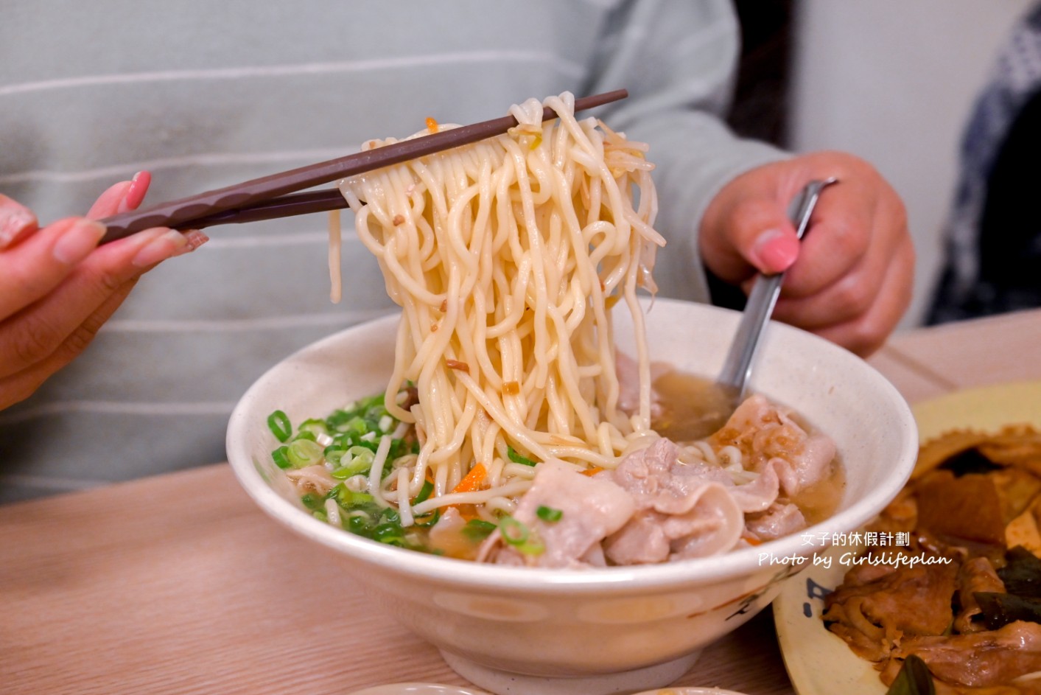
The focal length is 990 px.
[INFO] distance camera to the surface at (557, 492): 11 inches.
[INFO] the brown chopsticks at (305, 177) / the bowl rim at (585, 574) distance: 5 inches.
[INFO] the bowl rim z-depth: 9 inches.
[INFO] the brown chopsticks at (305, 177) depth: 11 inches.
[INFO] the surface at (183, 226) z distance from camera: 11 inches.
